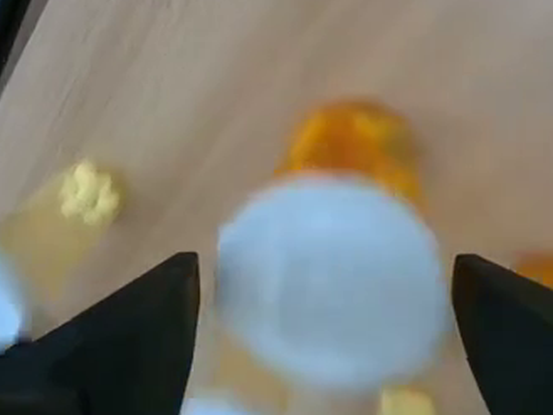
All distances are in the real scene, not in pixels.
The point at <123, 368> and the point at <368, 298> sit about 5 cm from each other.
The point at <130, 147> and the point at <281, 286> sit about 9 cm from each other.
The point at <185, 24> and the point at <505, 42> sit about 9 cm from each other.
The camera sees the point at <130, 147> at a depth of 17 cm.
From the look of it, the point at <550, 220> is 16 cm from the camera.
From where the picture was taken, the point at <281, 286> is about 11 cm away.
